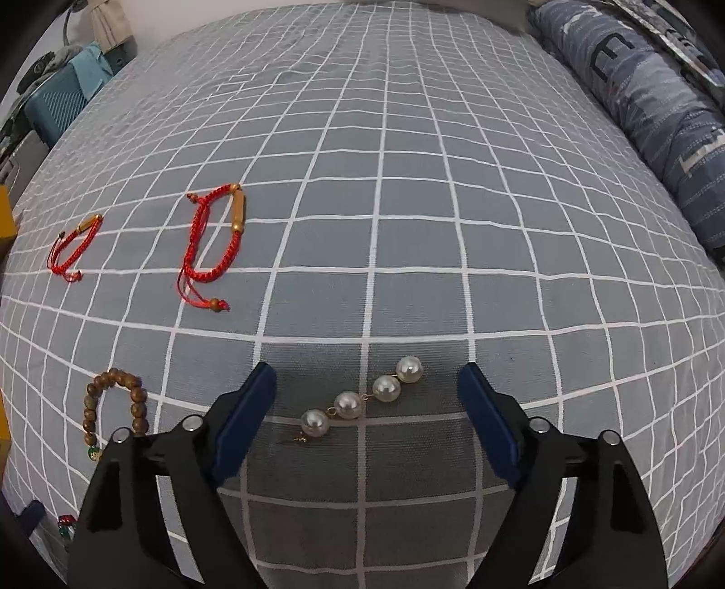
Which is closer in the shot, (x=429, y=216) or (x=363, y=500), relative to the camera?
(x=363, y=500)

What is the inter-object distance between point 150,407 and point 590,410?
230mm

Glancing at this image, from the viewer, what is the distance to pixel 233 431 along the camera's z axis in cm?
7.2

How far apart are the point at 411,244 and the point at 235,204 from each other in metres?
0.11

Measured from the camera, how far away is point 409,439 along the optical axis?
4.08 inches

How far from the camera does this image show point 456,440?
4.06 inches

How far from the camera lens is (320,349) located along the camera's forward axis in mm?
120

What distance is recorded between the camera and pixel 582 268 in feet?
0.49

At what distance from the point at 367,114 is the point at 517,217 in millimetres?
169

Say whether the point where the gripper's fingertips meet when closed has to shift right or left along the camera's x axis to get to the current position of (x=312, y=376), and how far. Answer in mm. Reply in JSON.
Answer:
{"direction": "left", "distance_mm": 26}

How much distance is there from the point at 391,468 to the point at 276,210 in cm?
15.3

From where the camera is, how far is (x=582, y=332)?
5.05 inches

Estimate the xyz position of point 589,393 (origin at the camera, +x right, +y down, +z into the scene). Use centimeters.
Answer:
(12.1, 5.4, 11.1)

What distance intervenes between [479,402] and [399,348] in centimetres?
4.5

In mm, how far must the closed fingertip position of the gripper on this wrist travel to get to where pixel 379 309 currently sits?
30

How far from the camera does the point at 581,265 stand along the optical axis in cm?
15.2

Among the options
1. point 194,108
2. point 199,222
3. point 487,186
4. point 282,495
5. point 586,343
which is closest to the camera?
point 282,495

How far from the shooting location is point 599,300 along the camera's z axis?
0.456ft

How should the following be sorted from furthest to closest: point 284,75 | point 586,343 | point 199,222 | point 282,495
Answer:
point 284,75
point 199,222
point 586,343
point 282,495

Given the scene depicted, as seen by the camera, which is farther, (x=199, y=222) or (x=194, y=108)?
(x=194, y=108)

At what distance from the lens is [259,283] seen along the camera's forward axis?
0.14 metres

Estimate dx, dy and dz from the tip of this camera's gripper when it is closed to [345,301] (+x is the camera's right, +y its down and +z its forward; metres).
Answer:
(-0.013, -0.034, 0.003)

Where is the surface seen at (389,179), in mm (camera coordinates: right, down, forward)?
(13, -78, 177)

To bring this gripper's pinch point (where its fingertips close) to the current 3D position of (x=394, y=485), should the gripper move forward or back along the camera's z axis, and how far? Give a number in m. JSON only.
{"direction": "back", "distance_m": 0.035}

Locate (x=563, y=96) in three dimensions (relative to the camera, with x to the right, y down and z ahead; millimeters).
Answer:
(388, -397, 346)

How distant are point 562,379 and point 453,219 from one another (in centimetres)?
11.3
